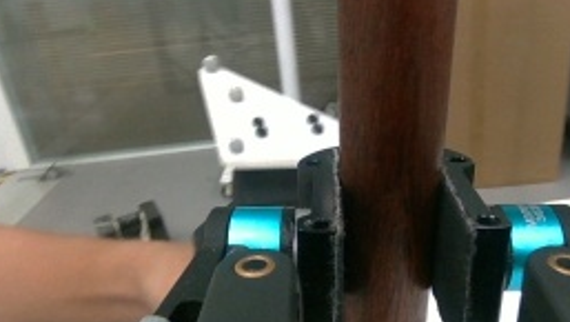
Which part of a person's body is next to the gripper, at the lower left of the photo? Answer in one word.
Arm
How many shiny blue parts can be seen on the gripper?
There are two shiny blue parts on the gripper.
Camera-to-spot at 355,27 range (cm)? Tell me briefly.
Roughly 7.9 cm.
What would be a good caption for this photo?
A black gripper with shiny blue parts holds an upright dark brown rod.
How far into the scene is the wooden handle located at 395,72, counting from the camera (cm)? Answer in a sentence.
It's roughly 7.9 cm from the lens.
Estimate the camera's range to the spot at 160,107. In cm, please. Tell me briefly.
Roughly 265.7 cm from the viewpoint.
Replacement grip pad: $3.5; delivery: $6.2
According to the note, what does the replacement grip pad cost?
The replacement grip pad costs $3.5.
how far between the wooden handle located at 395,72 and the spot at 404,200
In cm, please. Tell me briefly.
Best guess: 2.4 cm.
